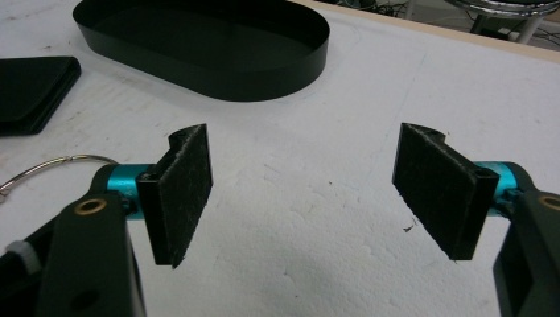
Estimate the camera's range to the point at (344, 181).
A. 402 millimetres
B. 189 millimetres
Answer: B.
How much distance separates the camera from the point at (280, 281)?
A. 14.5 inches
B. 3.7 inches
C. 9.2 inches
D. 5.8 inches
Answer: D.
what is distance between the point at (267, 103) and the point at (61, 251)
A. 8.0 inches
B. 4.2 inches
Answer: A.
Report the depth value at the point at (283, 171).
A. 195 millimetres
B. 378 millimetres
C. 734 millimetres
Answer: A.
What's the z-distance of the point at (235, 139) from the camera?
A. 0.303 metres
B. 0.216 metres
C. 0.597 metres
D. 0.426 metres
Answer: B.
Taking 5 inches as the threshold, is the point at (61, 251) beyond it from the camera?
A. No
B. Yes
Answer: A.
